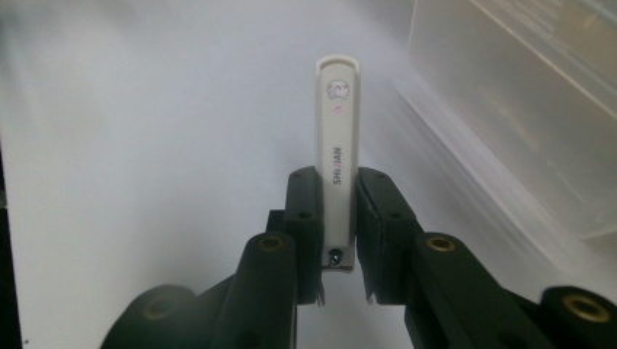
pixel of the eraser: no eraser in view
